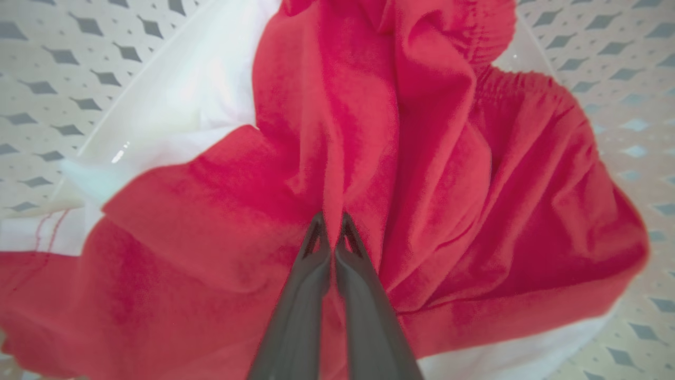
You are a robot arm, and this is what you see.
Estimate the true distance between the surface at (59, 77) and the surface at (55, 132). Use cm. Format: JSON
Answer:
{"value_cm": 2.9}
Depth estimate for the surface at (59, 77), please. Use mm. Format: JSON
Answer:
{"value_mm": 82}
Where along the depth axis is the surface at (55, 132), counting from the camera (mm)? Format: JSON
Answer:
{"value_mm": 98}
